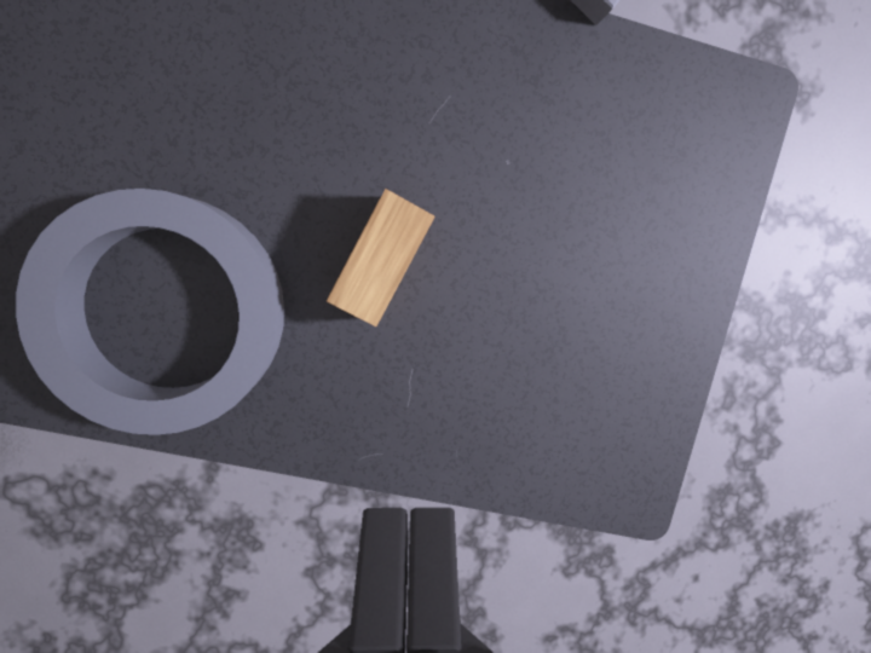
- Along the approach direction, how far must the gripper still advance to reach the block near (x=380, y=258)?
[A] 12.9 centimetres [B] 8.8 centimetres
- [A] 12.9 centimetres
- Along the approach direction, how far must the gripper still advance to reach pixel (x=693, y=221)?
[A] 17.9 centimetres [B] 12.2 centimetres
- [A] 17.9 centimetres
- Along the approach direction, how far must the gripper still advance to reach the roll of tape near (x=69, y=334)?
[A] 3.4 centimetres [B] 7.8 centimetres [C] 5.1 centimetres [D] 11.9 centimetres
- [D] 11.9 centimetres
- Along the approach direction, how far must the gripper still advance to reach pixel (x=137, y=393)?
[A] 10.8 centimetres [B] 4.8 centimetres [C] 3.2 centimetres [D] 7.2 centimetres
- [A] 10.8 centimetres
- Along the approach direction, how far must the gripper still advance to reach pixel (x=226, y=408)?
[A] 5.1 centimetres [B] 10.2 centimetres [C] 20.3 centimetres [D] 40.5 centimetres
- [B] 10.2 centimetres
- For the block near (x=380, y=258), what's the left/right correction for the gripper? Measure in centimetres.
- 1.5 centimetres left
